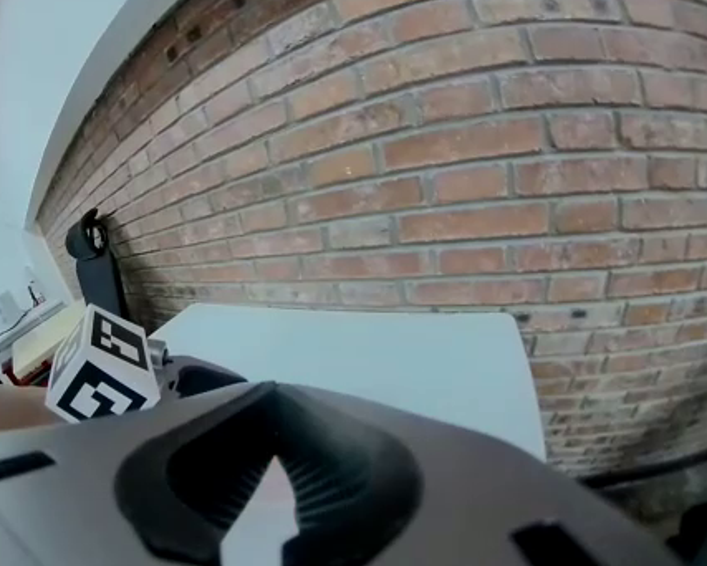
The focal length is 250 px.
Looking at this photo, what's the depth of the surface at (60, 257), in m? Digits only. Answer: 1.030
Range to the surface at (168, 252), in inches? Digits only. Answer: 23.2
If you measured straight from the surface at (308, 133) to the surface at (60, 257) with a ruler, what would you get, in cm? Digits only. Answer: 212.5
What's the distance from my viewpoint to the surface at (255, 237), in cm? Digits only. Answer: 48.1
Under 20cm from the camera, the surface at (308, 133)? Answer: no
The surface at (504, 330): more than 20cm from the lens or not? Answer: yes
